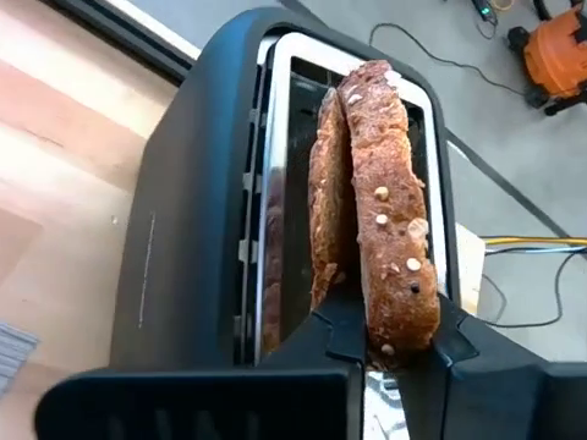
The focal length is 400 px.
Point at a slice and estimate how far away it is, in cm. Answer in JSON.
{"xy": [396, 269], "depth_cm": 7.4}
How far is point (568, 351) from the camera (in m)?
2.166
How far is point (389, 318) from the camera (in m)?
0.072
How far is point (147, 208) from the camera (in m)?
0.225
